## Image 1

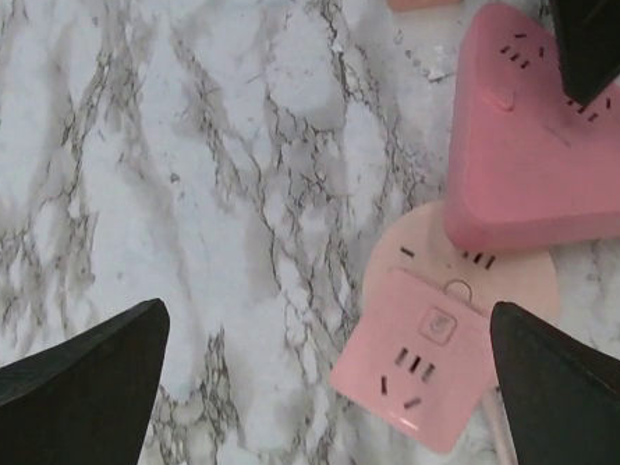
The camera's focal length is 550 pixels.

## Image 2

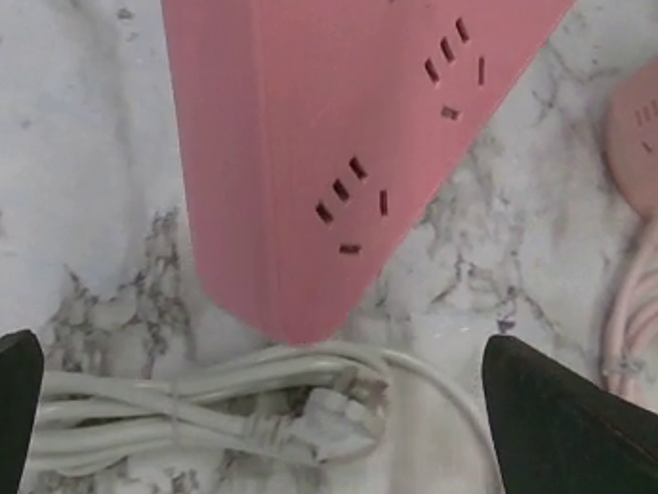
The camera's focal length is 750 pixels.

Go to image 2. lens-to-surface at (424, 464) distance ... 13.8 inches
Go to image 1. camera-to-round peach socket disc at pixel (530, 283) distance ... 10.5 inches
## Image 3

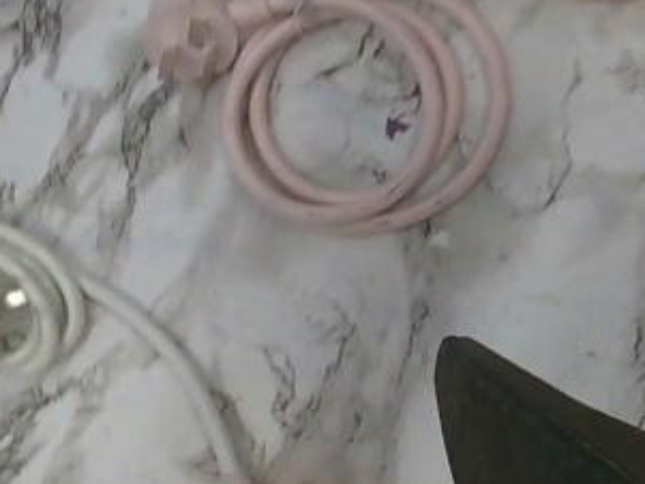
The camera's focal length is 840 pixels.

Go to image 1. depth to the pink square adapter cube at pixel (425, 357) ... 8.7 inches
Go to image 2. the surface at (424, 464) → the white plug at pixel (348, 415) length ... 2.7 inches
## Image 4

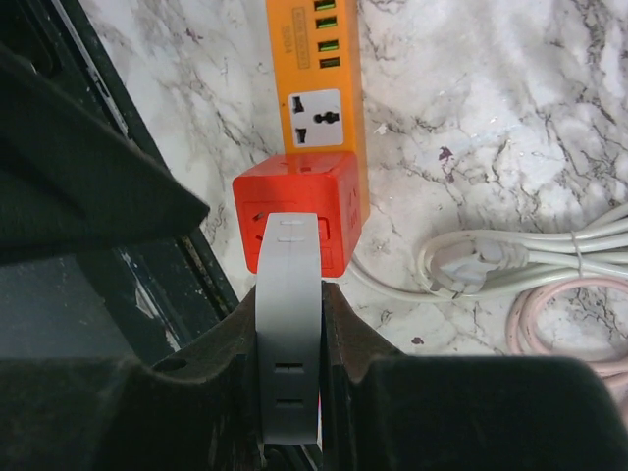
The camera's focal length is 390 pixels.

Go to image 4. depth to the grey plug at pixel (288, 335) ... 3.7 inches
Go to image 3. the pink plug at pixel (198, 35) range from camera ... 12.4 inches
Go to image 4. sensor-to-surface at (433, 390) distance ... 1.3 inches
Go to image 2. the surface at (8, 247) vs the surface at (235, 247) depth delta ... 6.9 inches
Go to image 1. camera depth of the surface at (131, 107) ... 15.0 inches
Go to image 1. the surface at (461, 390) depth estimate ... 8.5 inches
